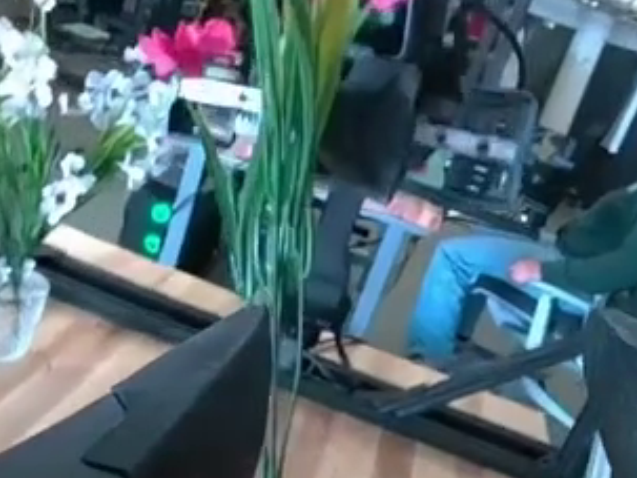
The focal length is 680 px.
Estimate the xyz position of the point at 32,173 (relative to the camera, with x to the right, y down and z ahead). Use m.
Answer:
(-0.247, -0.057, 0.612)

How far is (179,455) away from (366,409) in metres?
0.777

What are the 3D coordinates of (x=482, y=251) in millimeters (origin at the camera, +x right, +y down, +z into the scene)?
(549, 41, 2237)

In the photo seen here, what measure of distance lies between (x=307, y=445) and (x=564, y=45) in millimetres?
3489

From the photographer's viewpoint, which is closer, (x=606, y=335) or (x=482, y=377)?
(x=606, y=335)

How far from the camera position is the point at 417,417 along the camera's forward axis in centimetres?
82.2

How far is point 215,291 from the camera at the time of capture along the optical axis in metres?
0.988

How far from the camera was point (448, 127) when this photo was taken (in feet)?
1.098

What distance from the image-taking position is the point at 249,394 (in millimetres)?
91

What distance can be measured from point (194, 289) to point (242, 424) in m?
0.903

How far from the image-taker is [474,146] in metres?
0.333

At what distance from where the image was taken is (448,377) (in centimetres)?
80.0

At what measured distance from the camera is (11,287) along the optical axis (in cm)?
70.4

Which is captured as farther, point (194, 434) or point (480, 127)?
point (480, 127)

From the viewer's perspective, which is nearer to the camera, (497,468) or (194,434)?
(194,434)

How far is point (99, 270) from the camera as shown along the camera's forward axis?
0.911m

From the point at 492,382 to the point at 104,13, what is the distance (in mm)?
5052

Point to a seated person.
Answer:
(602, 251)
